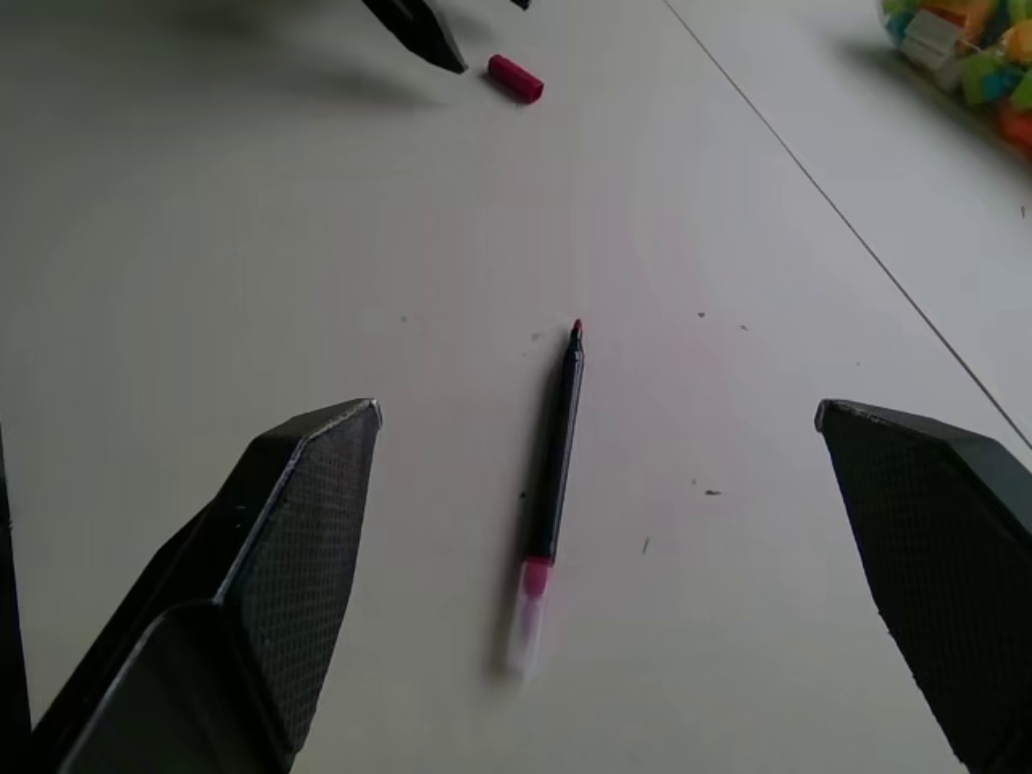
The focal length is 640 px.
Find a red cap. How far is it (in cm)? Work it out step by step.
Pixel: (503, 71)
Edge pixels: (489, 60), (539, 96)
Apparent size = √((539 - 489)² + (96 - 60)²) = 62 px
Physical size ≈ 3.6 cm
Distance = focal length · physical size / apparent size = 640 · 3.6 / 62 = 37.2 cm
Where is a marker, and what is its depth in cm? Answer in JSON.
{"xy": [539, 557], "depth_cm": 20.8}
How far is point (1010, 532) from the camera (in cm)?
6.3
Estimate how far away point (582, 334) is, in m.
0.275
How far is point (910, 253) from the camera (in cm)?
35.8
